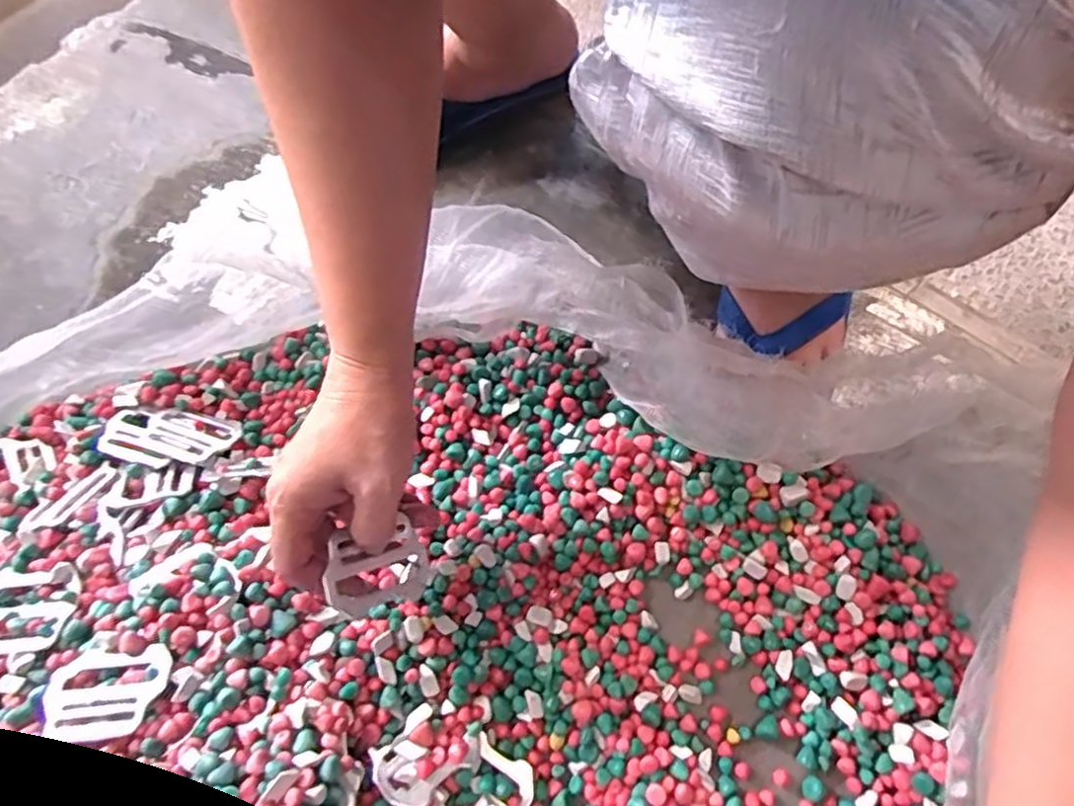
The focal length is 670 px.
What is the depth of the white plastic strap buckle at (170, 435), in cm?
45.3
